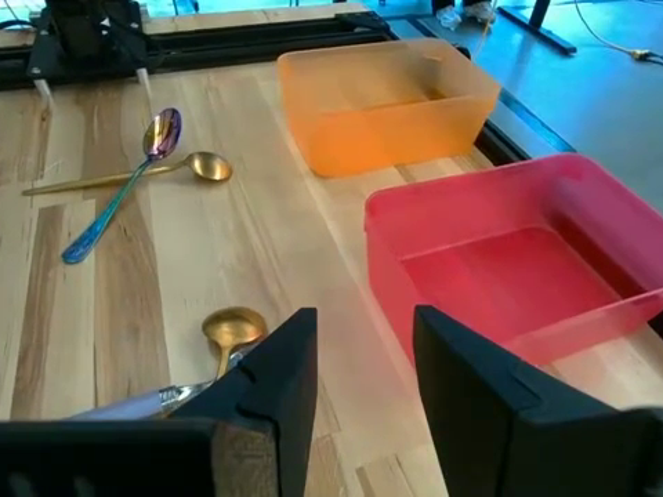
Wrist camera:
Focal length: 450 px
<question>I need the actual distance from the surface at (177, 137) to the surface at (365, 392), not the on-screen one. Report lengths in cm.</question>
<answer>About 29.3 centimeters.</answer>
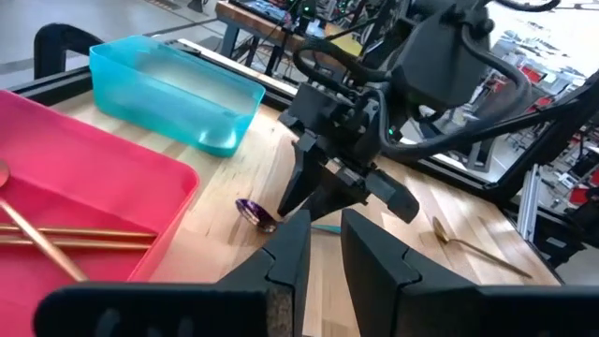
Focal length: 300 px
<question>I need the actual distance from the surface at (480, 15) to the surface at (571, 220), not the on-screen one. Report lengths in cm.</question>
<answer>About 71.9 centimeters.</answer>
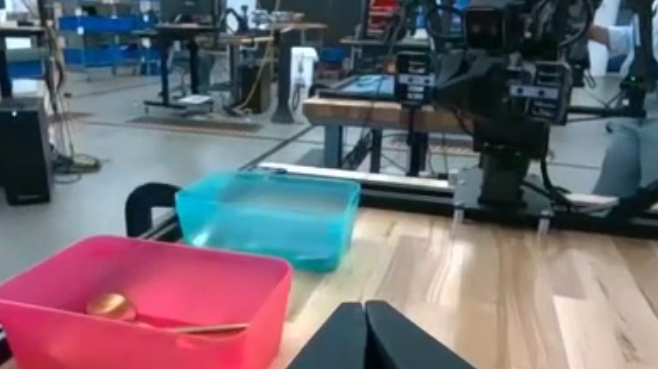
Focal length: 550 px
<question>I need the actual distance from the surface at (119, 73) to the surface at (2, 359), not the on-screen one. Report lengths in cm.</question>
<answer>About 633.6 centimeters.</answer>
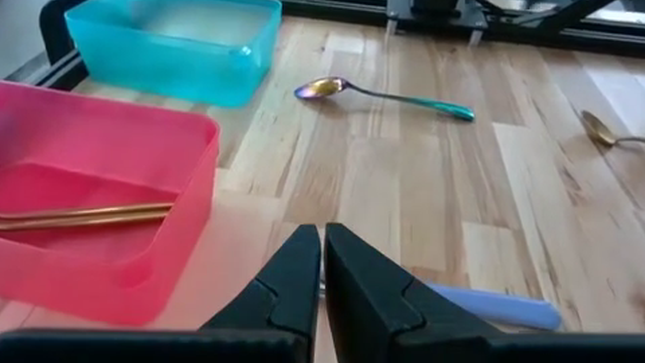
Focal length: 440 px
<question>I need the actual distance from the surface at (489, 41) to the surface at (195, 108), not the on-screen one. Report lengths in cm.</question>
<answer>About 39.6 centimeters.</answer>
